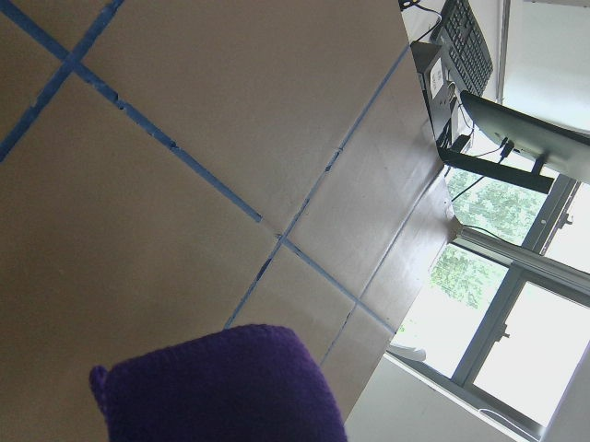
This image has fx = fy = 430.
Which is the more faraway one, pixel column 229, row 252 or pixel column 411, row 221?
pixel column 411, row 221
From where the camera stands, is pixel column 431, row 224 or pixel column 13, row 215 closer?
pixel column 13, row 215
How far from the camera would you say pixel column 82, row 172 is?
0.392 m
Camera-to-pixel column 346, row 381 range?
1.168 m
